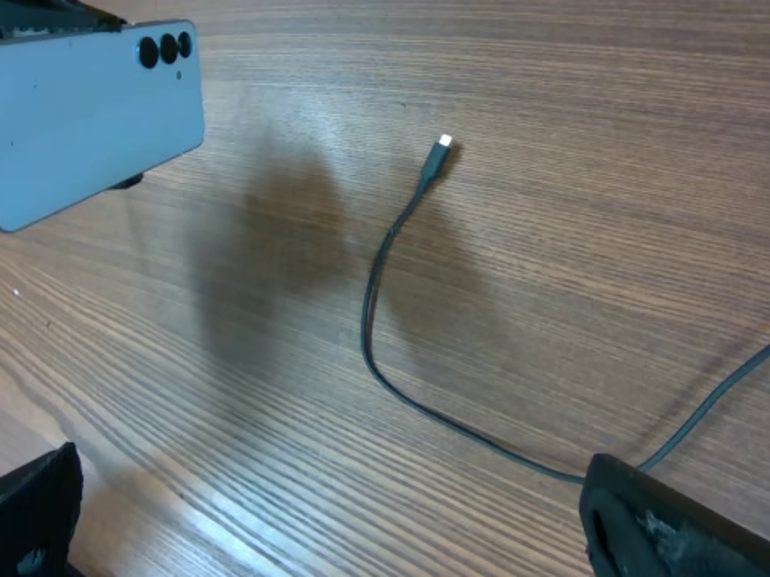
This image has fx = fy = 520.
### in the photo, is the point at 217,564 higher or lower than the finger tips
lower

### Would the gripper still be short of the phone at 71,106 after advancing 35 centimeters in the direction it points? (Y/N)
N

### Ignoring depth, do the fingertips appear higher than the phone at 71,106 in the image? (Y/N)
N

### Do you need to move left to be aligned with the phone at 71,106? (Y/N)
Y

